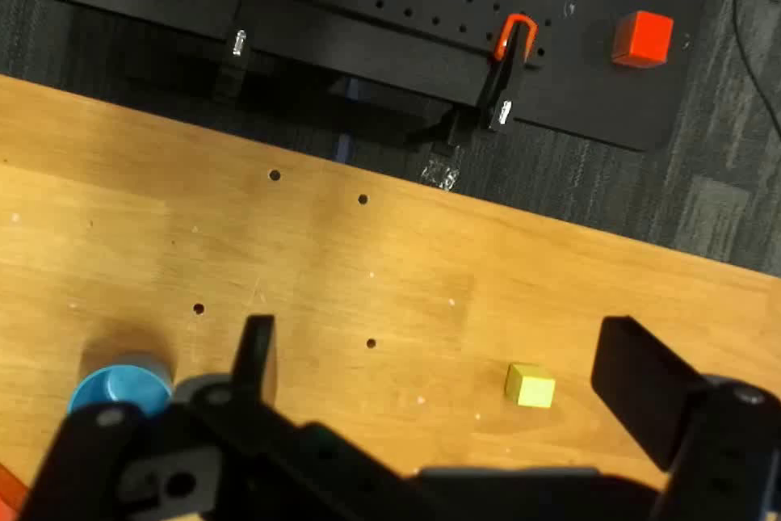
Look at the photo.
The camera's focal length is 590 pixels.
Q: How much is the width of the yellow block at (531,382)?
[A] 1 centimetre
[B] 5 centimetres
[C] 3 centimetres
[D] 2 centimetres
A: B
